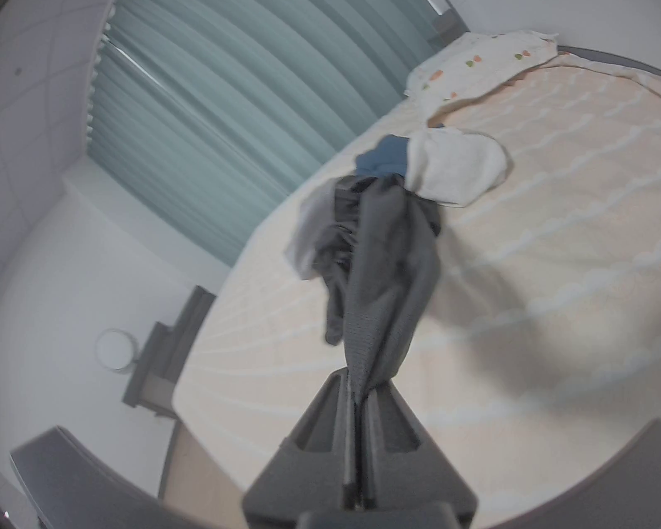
deeper object, point (166,283) vs point (239,118) - Point (166,283)
deeper object, point (224,245) vs point (315,227) - Point (224,245)
deeper object, point (416,360) vs point (423,152) - Point (423,152)
direct distance point (166,283)–point (239,118) - 2.4 meters
point (205,203) camera distance - 2.1 meters
distance between point (224,245) and point (423,152) - 2.8 meters
